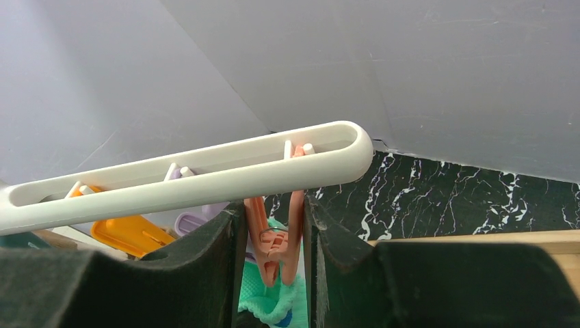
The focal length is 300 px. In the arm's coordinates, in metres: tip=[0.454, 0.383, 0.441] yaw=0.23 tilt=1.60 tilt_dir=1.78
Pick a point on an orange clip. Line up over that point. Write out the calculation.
Orange clip: pixel (276, 244)
Spot straight below the gripper: (274, 202)
Error right in the picture ≈ -0.004 m
Error up in the picture ≈ -0.018 m
Picture right, in the arm's axes = (cos(yaw), sin(yaw)) = (cos(0.23), sin(0.23)) = (0.974, 0.228)
Picture up, in the arm's axes = (-sin(yaw), cos(yaw)) = (-0.228, 0.974)
Move = error right × picture right + error up × picture up = -0.004 × (0.974, 0.228) + (-0.018) × (-0.228, 0.974) = (0.000, -0.018) m
Target = tip + move = (0.454, 0.383) + (0.000, -0.018) = (0.454, 0.365) m
Length of the move = √(0.000² + (-0.018)²) = 0.018 m
Already lined up (within 0.02 m)? 0.018 < 0.02, so yes
